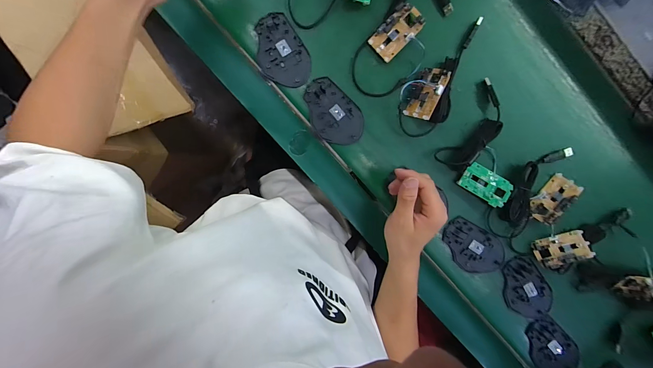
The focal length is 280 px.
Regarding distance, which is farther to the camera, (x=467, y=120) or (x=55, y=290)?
(x=467, y=120)

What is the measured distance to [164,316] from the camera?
0.594ft

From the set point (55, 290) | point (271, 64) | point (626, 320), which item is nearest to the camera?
point (55, 290)

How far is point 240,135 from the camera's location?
1.185 m

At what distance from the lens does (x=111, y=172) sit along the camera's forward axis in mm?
303

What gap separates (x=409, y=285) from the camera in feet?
1.285

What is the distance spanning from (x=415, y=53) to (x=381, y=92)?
2.88 inches

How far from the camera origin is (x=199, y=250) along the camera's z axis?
0.259m

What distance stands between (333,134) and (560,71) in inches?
14.81

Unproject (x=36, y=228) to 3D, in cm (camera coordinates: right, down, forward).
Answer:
(-20.4, 3.2, 20.0)

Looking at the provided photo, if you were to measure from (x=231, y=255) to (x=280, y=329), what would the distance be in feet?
0.288

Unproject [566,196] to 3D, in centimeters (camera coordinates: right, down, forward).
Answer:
(38.8, 2.1, 45.4)

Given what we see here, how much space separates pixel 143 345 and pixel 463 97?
0.485 metres

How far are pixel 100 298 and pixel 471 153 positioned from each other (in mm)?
463

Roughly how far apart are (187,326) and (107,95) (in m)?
0.294

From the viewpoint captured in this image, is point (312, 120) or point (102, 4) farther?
point (312, 120)

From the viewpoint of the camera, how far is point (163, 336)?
173 mm

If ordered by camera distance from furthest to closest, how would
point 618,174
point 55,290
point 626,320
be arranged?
point 618,174
point 626,320
point 55,290

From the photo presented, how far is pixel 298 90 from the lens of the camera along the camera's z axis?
17.28 inches

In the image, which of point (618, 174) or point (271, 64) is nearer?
point (271, 64)

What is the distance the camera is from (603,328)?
0.485 meters

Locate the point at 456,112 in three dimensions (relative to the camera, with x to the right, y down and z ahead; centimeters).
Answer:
(20.4, -11.2, 44.1)

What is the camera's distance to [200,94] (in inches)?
39.76
